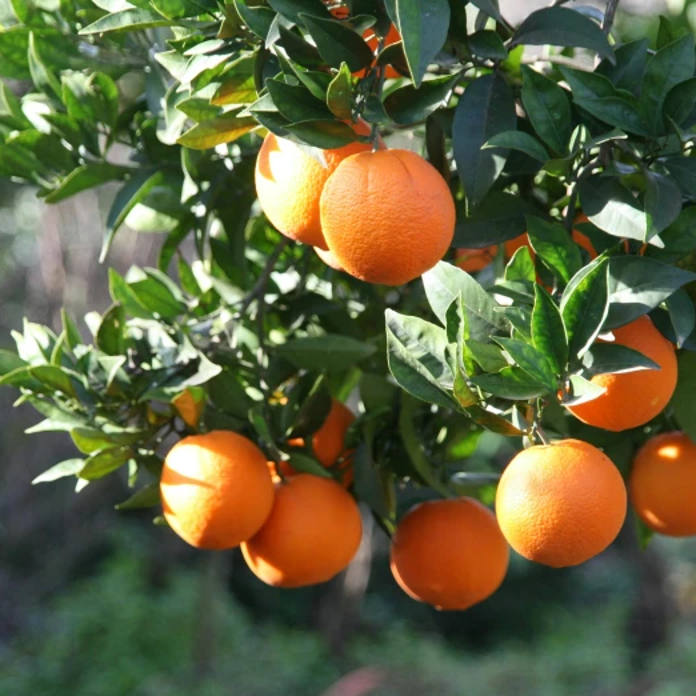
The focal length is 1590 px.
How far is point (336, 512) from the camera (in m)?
0.977
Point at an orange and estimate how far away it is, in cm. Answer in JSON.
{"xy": [387, 216], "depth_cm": 83.0}
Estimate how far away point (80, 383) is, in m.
0.970
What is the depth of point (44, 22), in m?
1.008
